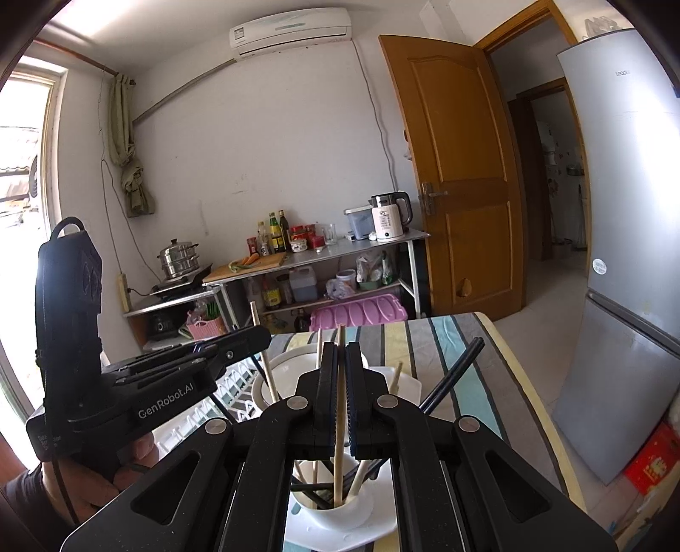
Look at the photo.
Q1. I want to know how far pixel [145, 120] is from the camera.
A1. 50.8 in

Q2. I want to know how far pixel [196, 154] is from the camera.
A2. 57.2 in

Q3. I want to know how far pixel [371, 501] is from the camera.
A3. 7.2 in

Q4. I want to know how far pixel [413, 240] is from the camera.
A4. 53.1 in

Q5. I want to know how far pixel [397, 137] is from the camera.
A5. 60.6 in

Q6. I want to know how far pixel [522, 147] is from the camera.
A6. 80.8 in

